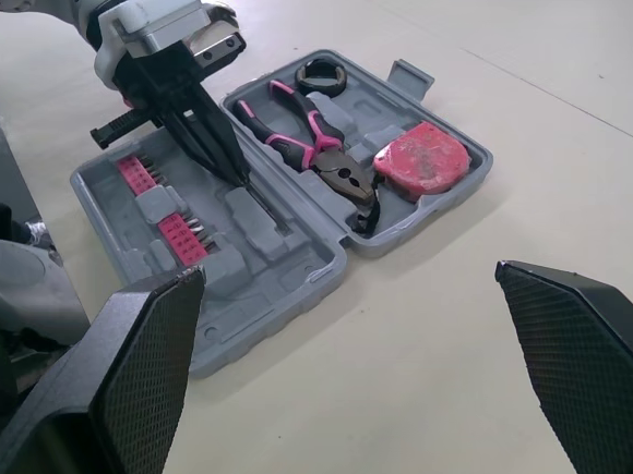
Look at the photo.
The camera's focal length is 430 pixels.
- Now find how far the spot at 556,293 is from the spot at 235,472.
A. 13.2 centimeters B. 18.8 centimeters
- B
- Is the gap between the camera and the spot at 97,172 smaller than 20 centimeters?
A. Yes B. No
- B
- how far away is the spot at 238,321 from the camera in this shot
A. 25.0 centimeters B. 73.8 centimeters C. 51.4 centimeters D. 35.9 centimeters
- A
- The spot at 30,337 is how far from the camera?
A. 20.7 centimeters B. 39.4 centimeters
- B
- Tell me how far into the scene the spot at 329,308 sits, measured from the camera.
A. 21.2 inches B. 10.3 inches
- B
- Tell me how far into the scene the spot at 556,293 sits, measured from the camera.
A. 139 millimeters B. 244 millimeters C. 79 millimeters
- C
